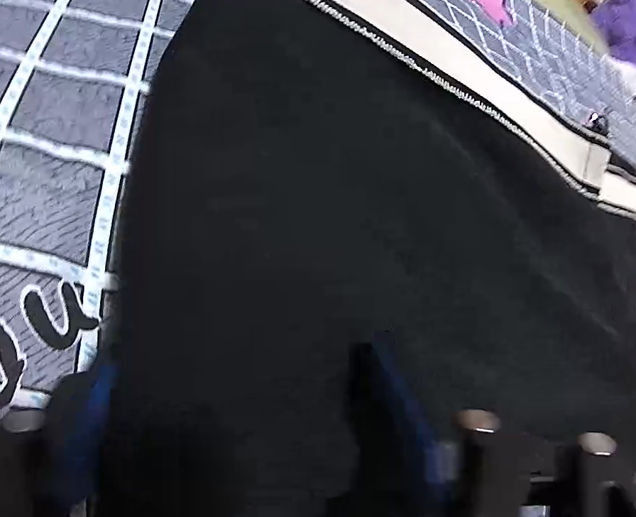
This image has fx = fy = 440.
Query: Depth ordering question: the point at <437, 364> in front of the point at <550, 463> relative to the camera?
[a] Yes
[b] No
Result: b
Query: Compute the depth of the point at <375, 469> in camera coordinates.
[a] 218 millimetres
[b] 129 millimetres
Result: b
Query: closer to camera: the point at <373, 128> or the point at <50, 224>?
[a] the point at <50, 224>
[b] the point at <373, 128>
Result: a
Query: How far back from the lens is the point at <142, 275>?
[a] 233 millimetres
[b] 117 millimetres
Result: b
